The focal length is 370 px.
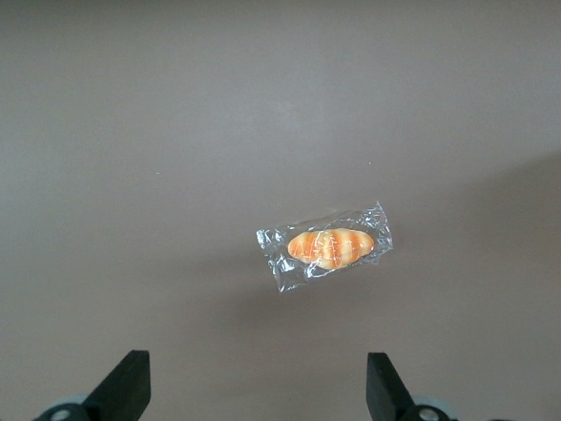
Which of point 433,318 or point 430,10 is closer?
point 430,10

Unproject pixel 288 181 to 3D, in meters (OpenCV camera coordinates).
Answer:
(0.013, -0.045, 0.595)

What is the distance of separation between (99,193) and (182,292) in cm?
21.0

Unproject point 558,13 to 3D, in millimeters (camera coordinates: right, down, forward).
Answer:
(421, -297, 566)

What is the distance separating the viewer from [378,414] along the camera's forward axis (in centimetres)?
12.4

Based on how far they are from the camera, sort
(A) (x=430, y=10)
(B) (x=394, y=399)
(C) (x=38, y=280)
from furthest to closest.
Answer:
1. (C) (x=38, y=280)
2. (A) (x=430, y=10)
3. (B) (x=394, y=399)

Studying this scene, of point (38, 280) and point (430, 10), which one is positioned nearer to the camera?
point (430, 10)

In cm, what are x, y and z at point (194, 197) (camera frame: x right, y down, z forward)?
(-13.9, -2.1, 59.8)

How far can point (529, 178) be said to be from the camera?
591mm

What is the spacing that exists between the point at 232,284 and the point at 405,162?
0.34 metres

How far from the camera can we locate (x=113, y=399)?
0.12 meters

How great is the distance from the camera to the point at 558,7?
0.56 meters

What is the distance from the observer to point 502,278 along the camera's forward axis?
60.7cm

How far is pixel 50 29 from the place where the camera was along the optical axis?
22.63 inches

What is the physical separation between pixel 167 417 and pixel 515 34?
846 millimetres

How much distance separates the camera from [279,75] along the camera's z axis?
57.9cm

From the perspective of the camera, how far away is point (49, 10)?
1.877 feet

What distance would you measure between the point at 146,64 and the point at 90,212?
0.827ft

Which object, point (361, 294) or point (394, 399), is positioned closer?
point (394, 399)

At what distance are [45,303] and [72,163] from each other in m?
0.24

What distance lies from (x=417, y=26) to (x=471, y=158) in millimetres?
222

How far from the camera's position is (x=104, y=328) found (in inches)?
24.42

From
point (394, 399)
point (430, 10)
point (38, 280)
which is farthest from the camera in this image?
point (38, 280)
